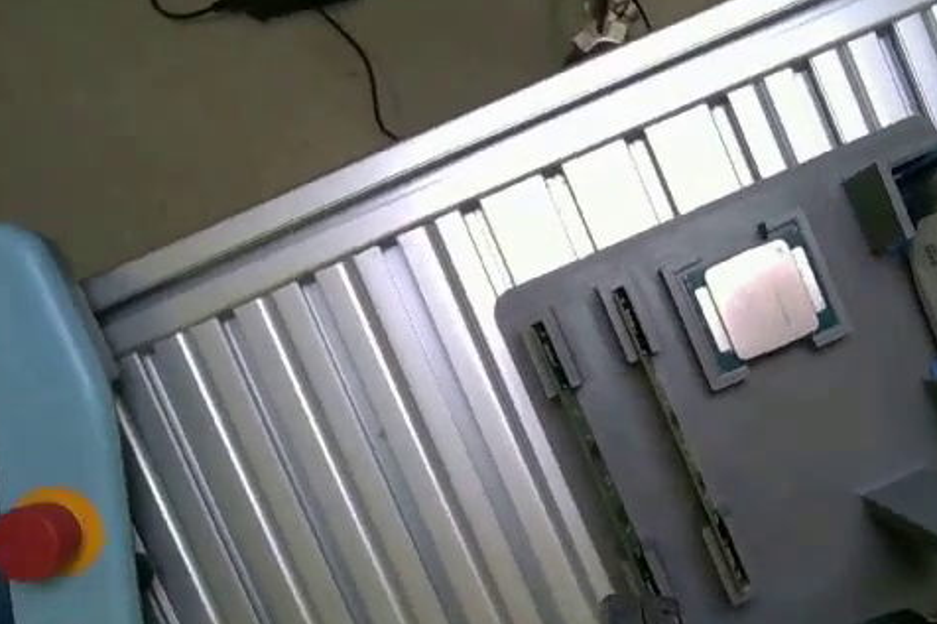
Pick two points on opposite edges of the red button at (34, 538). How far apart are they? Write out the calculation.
True span ≈ 2.8 cm
Edge pixels: (34, 504), (34, 579)
Span in pixels = 579 − 504 = 75 px
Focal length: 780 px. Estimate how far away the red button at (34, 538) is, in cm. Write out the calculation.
Distance = focal length × true span ÷ span in pixels = 780 × 2.8 ÷ 75 = 29.1 cm
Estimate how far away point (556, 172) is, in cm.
34.7
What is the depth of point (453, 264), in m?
0.34
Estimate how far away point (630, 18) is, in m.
0.79
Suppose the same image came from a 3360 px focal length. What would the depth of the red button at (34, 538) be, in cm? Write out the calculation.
Distance = focal length × true span ÷ span in pixels = 3360 × 2.8 ÷ 75 = 125.4 cm
